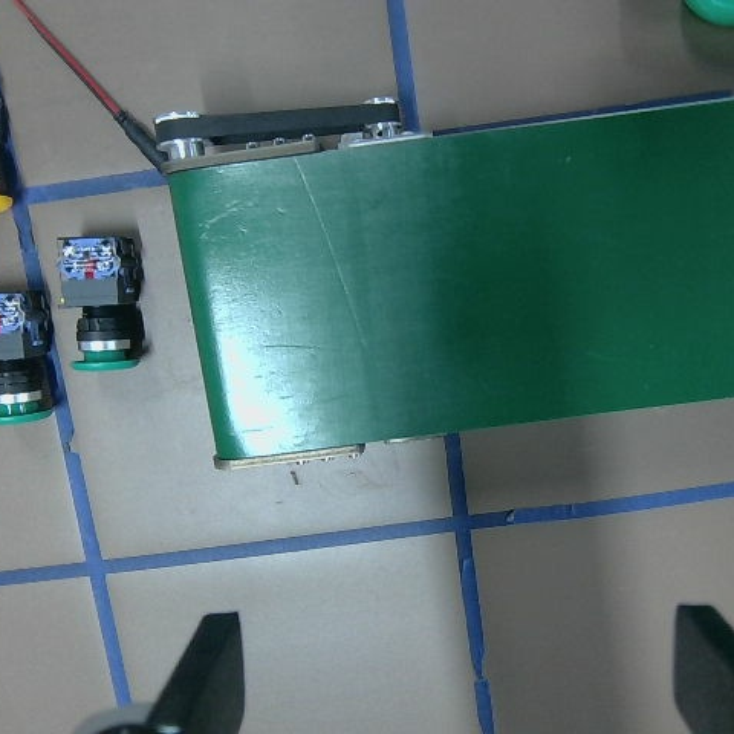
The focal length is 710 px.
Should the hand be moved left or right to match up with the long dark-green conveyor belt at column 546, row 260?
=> right
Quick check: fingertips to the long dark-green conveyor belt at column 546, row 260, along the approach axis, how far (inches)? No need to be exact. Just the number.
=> 8
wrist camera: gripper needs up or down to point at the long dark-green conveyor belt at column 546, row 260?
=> up
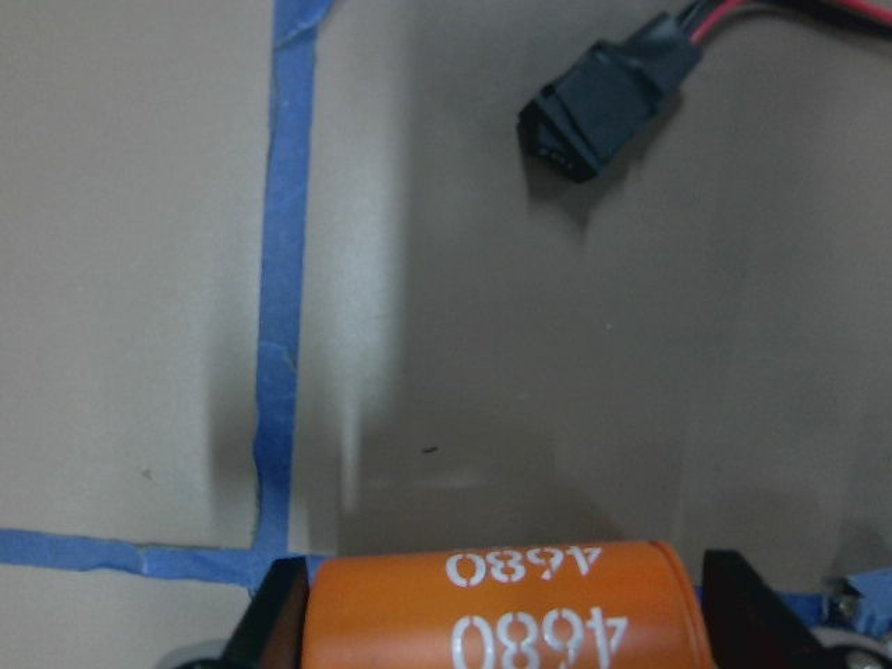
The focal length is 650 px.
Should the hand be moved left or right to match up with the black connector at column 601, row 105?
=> right
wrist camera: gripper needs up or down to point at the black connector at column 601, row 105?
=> up
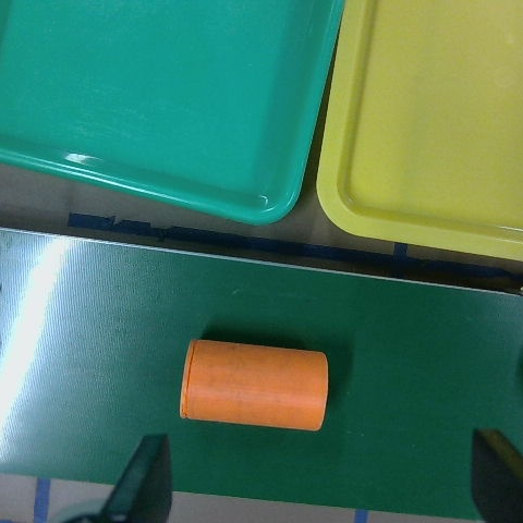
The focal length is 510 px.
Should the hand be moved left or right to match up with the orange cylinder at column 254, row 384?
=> left
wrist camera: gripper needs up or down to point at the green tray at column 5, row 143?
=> up
